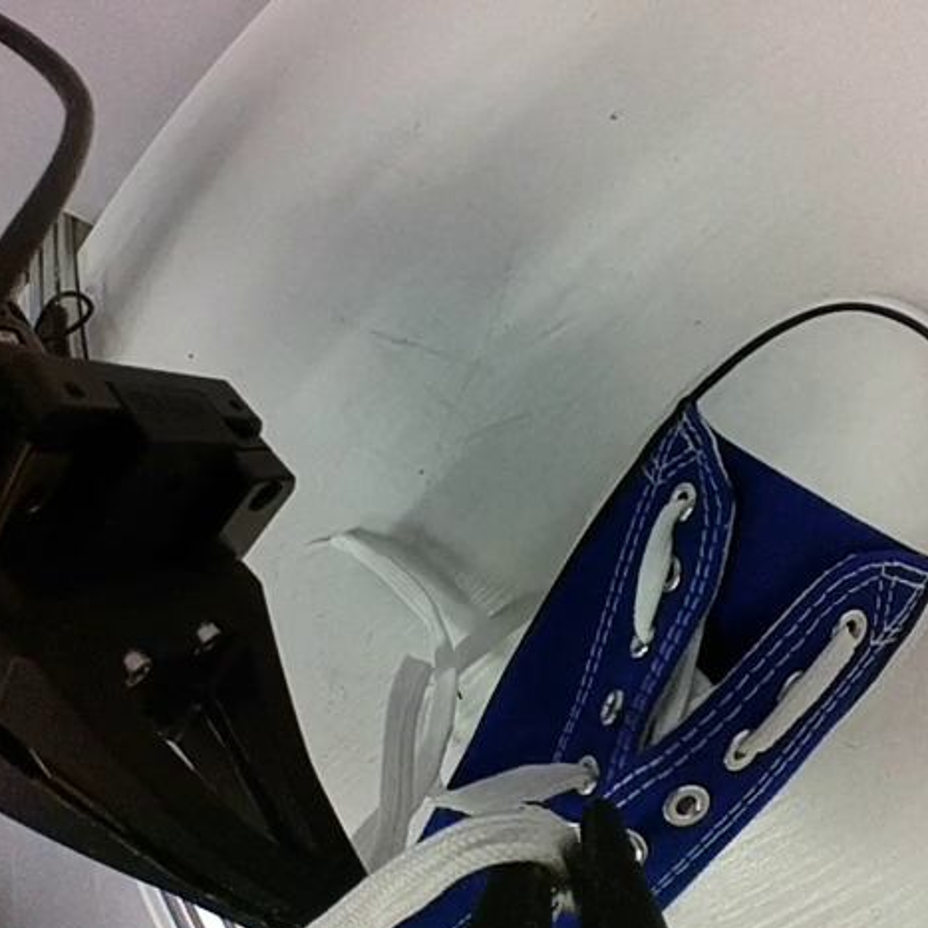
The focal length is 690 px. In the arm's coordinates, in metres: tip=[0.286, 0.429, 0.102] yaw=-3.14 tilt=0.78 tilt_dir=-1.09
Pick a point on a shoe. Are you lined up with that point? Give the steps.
Shoe: at (777, 545)
Going straight down, the gripper lands at: (583, 820)
Error right in the image ≈ 0.022 m
Error up in the image ≈ 0.046 m
Image right, in the arm's axes = (cos(yaw), sin(yaw)) = (cos(-3.14), sin(-3.14)) = (-1.000, -0.002)
Image up, in the arm's axes = (-sin(yaw), cos(yaw)) = (0.002, -1.000)
Move = error right * image right + error up * image up = 0.022 * (-1.000, -0.002) + 0.046 * (0.002, -1.000) = (-0.022, -0.046) m
New position = tip + move = (0.286, 0.429) + (-0.022, -0.046) = (0.264, 0.383) m
Distance to move = sqrt((-0.022)^2 + (-0.046)^2) = 0.051 m
Lined up (within 0.02 m)? 0.051 >= 0.02, so no
